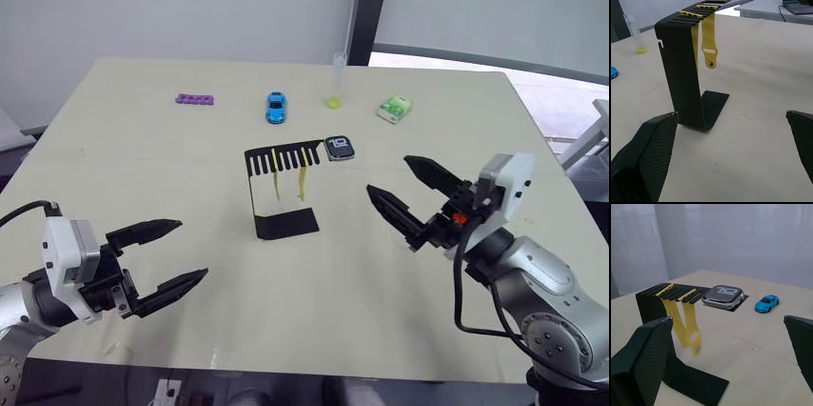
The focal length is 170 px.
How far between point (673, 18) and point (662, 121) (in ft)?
0.50

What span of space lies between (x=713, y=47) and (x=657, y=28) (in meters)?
0.10

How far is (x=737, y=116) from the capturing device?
297mm

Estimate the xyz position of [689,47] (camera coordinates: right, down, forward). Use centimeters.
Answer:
(-2.5, -5.9, 18.2)

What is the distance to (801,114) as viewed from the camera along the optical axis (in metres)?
0.09

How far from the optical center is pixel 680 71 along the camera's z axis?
20.5 centimetres

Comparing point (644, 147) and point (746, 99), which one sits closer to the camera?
point (644, 147)

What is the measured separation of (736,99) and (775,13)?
934mm

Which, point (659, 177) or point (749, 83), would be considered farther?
point (749, 83)

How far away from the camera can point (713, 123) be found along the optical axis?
28.4cm

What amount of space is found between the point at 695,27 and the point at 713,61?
0.08 metres

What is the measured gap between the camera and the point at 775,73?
15.38 inches

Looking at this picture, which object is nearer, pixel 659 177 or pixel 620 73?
pixel 659 177

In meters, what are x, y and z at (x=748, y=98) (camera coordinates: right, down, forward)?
(0.073, -0.006, 0.332)

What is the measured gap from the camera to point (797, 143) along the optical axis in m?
0.09

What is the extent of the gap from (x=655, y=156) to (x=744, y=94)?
0.944 ft

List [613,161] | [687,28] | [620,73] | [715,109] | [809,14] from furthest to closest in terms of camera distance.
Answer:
[809,14] > [620,73] > [715,109] > [687,28] > [613,161]

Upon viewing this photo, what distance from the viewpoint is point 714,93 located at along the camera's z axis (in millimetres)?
351

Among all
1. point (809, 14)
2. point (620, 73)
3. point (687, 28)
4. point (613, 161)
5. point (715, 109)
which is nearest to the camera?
point (613, 161)

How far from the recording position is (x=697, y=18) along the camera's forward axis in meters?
0.19

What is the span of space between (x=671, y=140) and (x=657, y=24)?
14.0 centimetres

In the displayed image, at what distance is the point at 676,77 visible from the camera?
0.21 metres

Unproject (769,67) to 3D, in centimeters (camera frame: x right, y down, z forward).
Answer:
(14.5, -8.4, 41.0)
